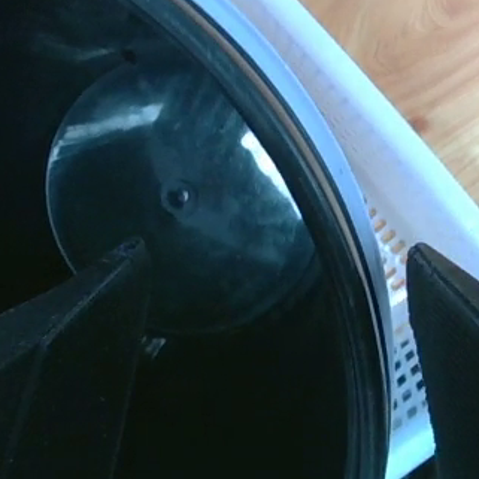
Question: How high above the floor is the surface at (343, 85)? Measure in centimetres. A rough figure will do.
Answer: 11 cm

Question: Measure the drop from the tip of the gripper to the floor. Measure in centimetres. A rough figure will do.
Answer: 28 cm

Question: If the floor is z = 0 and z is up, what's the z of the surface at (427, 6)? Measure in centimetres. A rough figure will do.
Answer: 0 cm

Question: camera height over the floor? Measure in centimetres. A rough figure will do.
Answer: 42 cm

